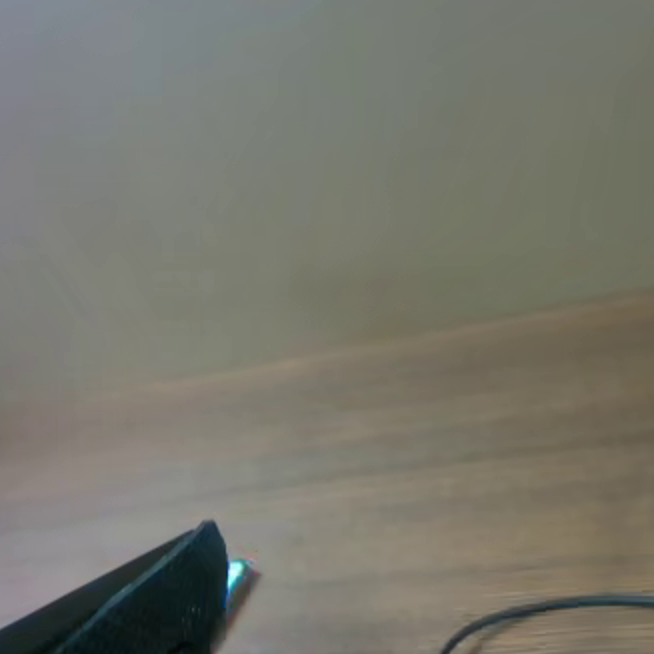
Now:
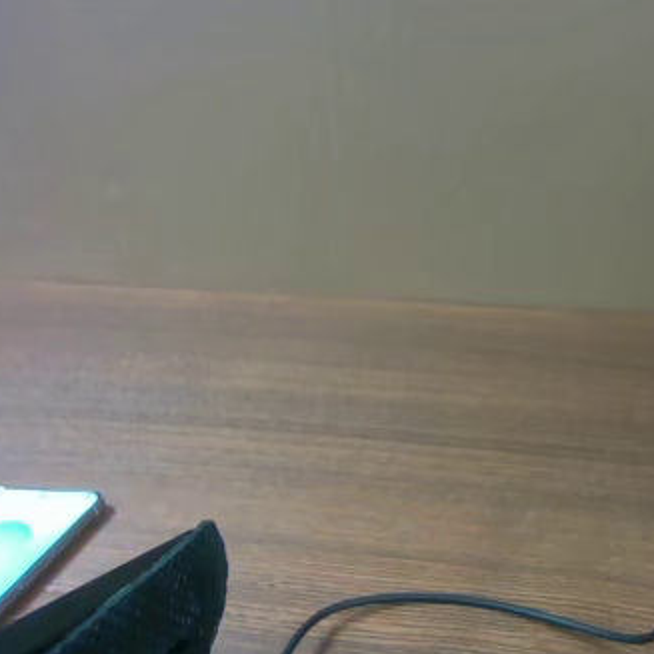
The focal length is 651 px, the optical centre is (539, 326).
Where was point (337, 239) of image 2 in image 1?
[408, 279]
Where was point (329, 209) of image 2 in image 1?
[394, 253]
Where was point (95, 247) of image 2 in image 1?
[203, 340]
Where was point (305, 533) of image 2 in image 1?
[431, 563]
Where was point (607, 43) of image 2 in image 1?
[615, 19]
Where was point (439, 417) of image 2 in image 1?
[537, 426]
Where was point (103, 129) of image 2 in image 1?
[184, 234]
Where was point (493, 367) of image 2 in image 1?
[580, 366]
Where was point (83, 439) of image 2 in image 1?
[225, 514]
